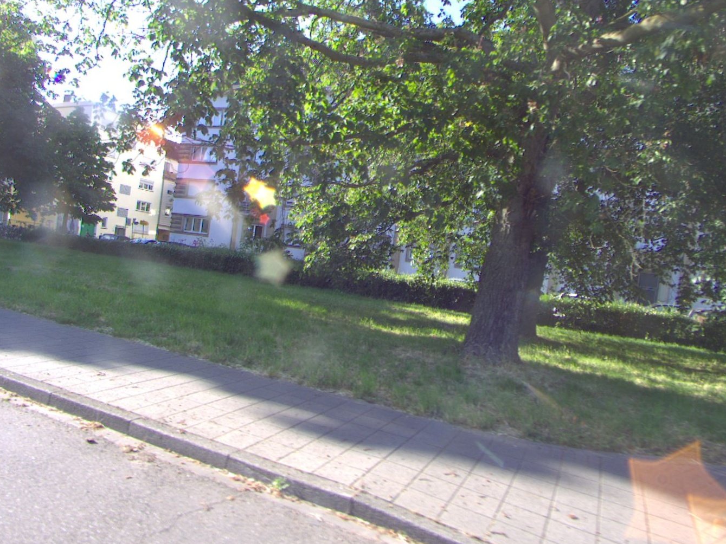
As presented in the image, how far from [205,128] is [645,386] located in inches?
315

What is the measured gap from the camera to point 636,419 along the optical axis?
624cm

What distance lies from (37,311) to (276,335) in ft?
12.5

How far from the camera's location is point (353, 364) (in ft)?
23.0

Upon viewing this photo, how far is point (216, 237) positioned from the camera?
46491 millimetres

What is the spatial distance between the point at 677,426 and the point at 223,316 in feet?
25.1

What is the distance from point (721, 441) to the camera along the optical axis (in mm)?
5909

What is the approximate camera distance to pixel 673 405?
7.67 m

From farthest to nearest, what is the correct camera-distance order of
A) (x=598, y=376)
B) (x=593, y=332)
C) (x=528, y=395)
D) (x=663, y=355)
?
(x=593, y=332), (x=663, y=355), (x=598, y=376), (x=528, y=395)

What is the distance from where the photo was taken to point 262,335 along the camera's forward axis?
27.5 feet

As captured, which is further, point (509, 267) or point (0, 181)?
point (0, 181)

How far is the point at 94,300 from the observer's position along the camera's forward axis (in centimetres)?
966

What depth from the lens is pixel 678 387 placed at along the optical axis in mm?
9023

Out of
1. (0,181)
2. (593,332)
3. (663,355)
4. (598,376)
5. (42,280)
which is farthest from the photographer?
(0,181)

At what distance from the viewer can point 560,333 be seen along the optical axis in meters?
19.2

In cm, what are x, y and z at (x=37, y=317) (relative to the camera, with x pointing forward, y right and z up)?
(804, -505, -68)

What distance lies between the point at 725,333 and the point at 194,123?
1503cm

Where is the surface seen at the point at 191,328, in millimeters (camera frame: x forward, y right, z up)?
(7746, -2529, -795)

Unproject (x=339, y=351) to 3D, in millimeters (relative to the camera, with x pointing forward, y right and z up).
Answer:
(8109, -361, -1163)

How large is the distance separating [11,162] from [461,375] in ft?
81.0

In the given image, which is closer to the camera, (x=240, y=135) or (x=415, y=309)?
(x=240, y=135)

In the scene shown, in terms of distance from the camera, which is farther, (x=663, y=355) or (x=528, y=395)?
(x=663, y=355)

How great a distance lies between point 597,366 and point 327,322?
5.53 metres
